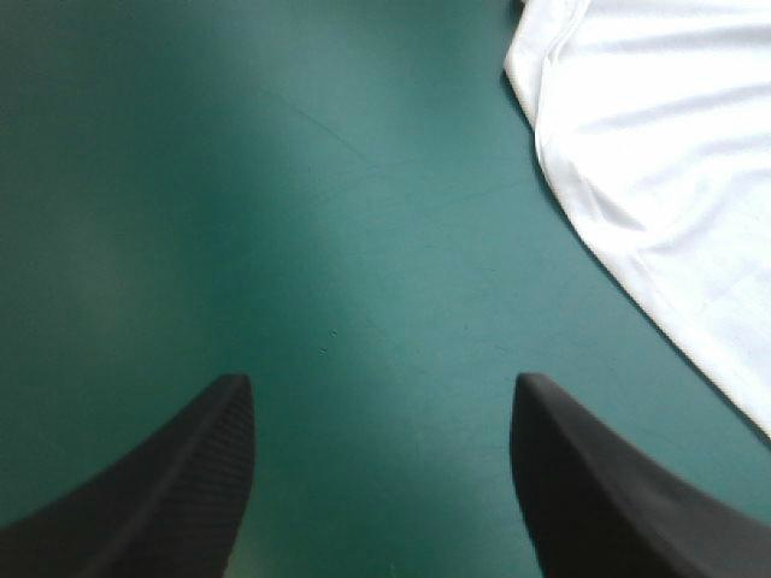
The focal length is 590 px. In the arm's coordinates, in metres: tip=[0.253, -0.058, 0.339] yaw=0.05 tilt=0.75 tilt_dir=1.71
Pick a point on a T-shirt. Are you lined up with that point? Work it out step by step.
T-shirt: pixel (663, 158)
Going straight down, the gripper lands at: (423, 470)
Offset right in the picture ≈ 0.178 m
Offset up in the picture ≈ 0.202 m
Picture right, in the arm's axes = (cos(yaw), sin(yaw)) = (cos(0.05), sin(0.05)) = (0.999, 0.050)
Picture up, in the arm's axes = (-sin(yaw), cos(yaw)) = (-0.050, 0.999)
Move = offset right × picture right + offset up × picture up = 0.178 × (0.999, 0.050) + 0.202 × (-0.050, 0.999) = (0.168, 0.211) m
New position = tip + move = (0.253, -0.058) + (0.168, 0.211) = (0.421, 0.153) m
Distance to move = √(0.168² + 0.211²) = 0.270 m
Lined up (within 0.02 m)? 0.270 ≥ 0.02, so no
